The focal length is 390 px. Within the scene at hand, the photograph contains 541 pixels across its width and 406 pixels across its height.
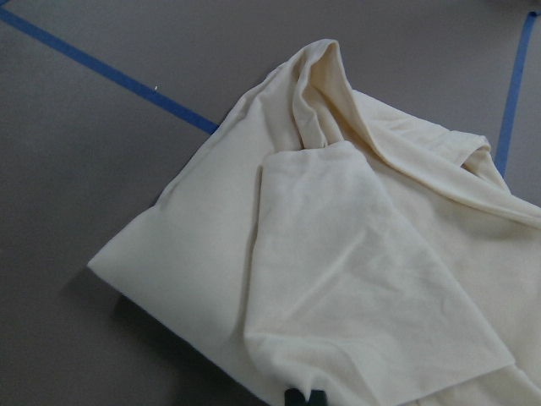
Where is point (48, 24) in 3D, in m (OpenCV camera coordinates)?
(-0.166, -0.131, 0.289)

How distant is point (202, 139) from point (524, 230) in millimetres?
237

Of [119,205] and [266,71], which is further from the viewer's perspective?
[266,71]

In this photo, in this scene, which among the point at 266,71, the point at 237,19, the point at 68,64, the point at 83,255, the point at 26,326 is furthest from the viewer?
the point at 237,19

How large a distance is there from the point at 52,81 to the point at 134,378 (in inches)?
7.94

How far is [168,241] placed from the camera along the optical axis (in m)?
0.20

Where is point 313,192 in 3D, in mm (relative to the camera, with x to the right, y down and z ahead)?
(23, -5, 213)

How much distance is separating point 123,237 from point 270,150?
9.6 cm

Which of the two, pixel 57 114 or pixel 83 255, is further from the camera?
pixel 57 114

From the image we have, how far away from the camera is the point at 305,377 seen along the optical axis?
16.8 centimetres

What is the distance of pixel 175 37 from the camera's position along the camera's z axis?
0.31 meters

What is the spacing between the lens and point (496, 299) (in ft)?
0.83

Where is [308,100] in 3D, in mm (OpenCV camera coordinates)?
(24, -64, 246)

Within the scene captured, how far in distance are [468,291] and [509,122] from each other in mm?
181

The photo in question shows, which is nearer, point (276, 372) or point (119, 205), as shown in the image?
point (276, 372)

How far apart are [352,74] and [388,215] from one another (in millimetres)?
167

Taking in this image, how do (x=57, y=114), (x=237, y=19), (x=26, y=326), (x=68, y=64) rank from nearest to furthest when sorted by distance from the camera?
(x=26, y=326), (x=57, y=114), (x=68, y=64), (x=237, y=19)

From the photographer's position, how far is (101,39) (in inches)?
11.54

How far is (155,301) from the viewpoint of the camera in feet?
0.62

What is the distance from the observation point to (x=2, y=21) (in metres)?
0.28

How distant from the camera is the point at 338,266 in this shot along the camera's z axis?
0.651 feet

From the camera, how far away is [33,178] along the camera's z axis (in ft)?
0.76

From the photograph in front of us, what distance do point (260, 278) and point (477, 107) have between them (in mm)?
271
